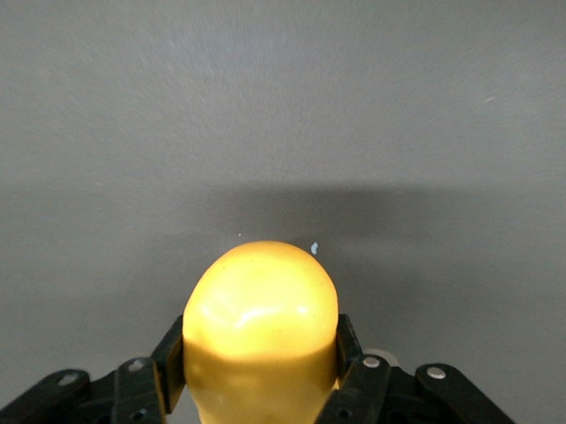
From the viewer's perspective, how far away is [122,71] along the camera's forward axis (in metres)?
0.163

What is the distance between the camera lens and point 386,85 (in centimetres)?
16.7

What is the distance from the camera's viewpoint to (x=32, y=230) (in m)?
0.174

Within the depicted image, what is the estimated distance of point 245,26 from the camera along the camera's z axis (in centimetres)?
16.1

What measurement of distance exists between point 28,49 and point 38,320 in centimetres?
13.6

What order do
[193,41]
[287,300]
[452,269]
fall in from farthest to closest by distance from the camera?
[452,269] → [193,41] → [287,300]

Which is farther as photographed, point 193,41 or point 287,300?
point 193,41

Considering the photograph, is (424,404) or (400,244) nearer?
(424,404)

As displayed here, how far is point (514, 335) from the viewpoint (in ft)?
0.625

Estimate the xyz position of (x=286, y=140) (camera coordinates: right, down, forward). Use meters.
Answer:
(0.001, -0.037, 0.170)

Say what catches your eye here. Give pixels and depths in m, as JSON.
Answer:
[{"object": "potato", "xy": [262, 318], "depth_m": 0.119}]

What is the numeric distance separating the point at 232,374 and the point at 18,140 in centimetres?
15.3

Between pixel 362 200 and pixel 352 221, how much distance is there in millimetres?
12

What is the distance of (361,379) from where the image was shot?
0.340ft

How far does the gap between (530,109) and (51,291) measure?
263 millimetres

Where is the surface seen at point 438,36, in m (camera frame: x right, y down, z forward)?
(0.073, -0.086, 0.164)

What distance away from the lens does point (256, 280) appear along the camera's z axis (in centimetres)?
12.5

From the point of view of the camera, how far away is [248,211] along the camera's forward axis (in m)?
0.175
